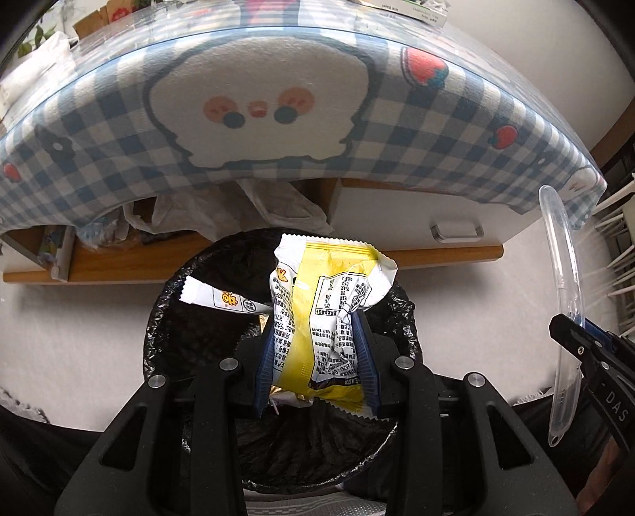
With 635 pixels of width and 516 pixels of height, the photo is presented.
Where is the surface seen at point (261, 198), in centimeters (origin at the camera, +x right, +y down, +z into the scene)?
(-5.9, -6.9, 26.0)

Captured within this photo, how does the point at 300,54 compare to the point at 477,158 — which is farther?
the point at 477,158

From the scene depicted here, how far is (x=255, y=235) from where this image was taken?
250mm

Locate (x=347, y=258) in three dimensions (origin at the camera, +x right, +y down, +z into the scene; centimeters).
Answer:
(1.7, -0.1, 13.0)

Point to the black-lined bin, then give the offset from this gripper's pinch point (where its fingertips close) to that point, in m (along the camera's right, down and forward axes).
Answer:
(190, 310), offset (-0.142, 0.021, 0.119)

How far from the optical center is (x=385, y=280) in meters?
0.129

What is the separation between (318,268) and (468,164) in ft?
0.418

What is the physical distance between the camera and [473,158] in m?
0.130

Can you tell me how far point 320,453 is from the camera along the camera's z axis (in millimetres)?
217

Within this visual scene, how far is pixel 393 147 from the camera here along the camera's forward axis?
12.5 cm

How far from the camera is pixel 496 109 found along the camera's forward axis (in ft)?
0.294

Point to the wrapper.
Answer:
(329, 317)

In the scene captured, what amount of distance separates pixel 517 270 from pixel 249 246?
835 mm

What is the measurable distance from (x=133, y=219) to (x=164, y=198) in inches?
2.32

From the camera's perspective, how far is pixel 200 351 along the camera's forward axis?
0.928ft

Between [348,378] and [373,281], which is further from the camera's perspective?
[373,281]

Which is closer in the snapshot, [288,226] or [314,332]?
[314,332]

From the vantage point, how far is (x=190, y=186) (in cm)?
14.7

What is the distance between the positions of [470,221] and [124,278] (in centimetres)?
54.2
